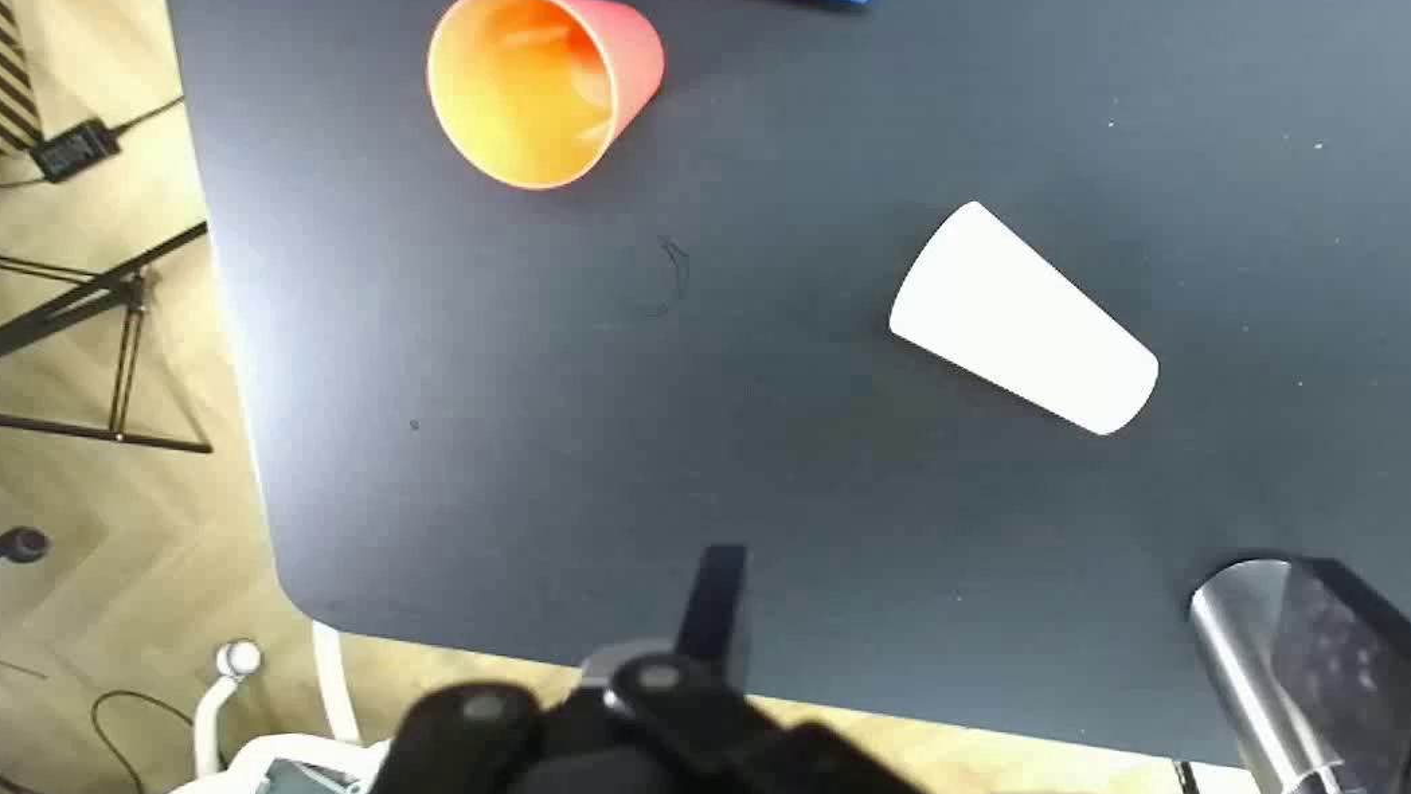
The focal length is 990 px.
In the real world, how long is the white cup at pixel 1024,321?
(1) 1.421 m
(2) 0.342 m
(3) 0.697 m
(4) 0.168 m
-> (4) 0.168 m
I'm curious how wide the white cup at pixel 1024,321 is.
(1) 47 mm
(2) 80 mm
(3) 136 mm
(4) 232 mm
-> (2) 80 mm
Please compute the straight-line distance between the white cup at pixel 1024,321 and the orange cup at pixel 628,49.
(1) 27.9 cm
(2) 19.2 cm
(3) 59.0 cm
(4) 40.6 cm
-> (1) 27.9 cm
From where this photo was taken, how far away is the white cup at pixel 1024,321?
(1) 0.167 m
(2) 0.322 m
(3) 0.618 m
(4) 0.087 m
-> (3) 0.618 m
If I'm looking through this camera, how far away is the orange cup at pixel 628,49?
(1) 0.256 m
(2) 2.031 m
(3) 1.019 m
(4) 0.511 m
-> (4) 0.511 m
